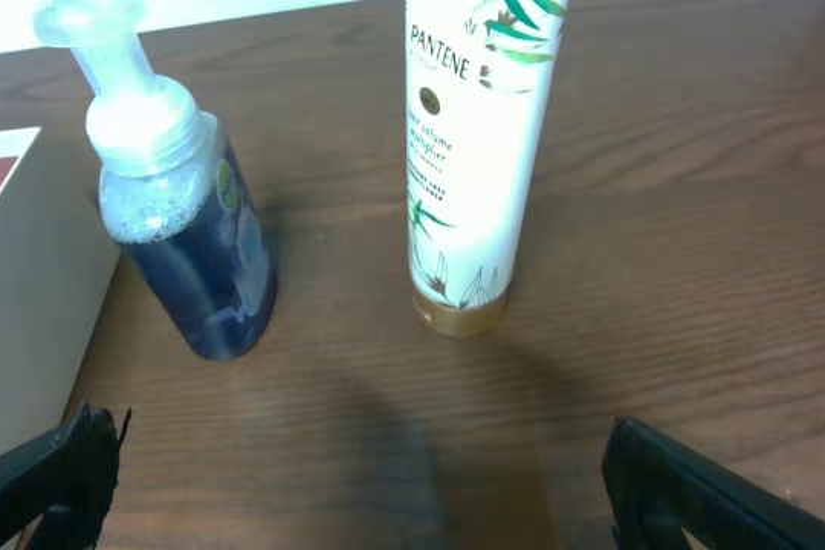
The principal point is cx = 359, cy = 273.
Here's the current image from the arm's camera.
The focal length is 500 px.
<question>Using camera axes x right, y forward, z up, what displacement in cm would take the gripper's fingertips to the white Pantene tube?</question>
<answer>3.4, 4.4, 9.8</answer>
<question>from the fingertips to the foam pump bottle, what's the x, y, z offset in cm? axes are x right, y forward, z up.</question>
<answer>-7.0, 9.4, 6.2</answer>
